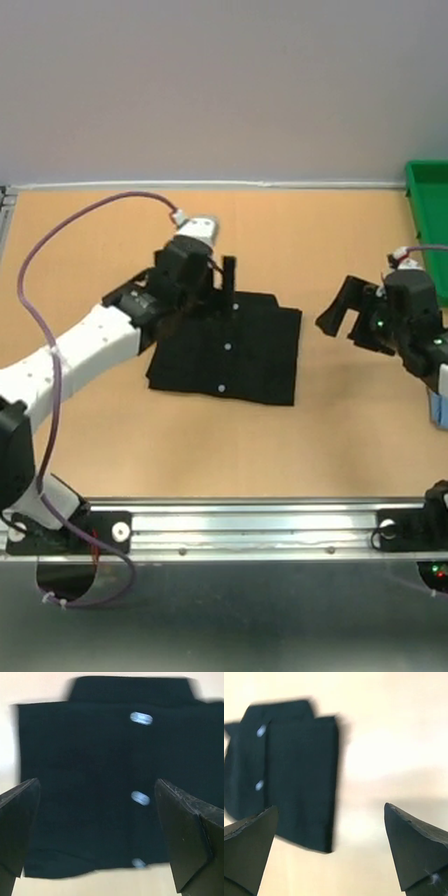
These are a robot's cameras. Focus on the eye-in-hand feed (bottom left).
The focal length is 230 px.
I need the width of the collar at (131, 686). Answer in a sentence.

The span of the collar at (131, 686) from edge to edge is 35 mm.

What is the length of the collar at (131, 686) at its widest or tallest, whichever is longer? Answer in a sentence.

From one end to the other, the collar at (131, 686) is roughly 167 mm.

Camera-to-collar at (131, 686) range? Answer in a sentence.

The depth of the collar at (131, 686) is 299 mm.

